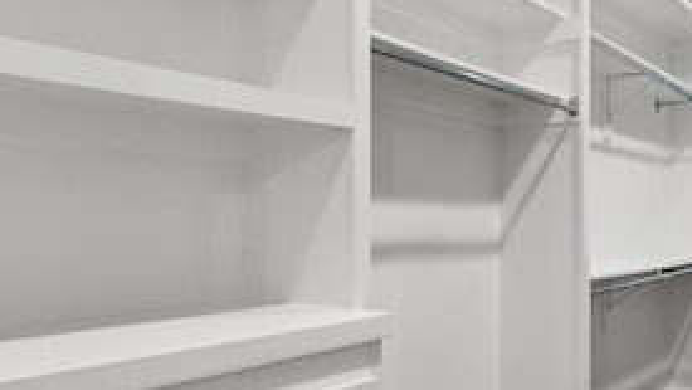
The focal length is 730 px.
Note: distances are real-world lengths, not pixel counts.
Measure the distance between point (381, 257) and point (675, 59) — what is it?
269cm

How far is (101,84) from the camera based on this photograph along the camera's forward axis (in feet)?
3.58

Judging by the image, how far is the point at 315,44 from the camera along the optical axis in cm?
149

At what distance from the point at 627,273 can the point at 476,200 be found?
2.79 feet

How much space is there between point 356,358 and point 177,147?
1.69 ft

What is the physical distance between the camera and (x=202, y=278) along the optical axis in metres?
1.49

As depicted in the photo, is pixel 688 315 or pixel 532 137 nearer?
pixel 532 137

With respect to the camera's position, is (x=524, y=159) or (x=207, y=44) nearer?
(x=207, y=44)

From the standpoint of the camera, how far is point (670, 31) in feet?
11.9

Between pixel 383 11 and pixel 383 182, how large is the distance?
464mm

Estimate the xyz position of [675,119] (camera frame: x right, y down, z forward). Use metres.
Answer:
(1.84, -0.43, 3.84)

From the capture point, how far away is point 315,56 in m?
1.49

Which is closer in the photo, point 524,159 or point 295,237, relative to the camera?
point 295,237

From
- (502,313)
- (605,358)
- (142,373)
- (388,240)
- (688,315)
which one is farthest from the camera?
(688,315)

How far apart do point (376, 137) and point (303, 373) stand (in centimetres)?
92

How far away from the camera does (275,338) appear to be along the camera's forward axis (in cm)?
116

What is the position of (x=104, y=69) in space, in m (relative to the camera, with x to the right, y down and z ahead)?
(-0.32, -0.17, 1.09)

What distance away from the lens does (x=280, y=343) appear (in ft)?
3.85

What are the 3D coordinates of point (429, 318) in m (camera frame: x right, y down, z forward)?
(0.25, 0.37, 2.16)

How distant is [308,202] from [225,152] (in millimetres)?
194

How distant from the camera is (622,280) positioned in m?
2.79

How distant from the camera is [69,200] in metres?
1.32

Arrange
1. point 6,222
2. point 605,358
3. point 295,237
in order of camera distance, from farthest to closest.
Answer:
point 605,358 → point 295,237 → point 6,222
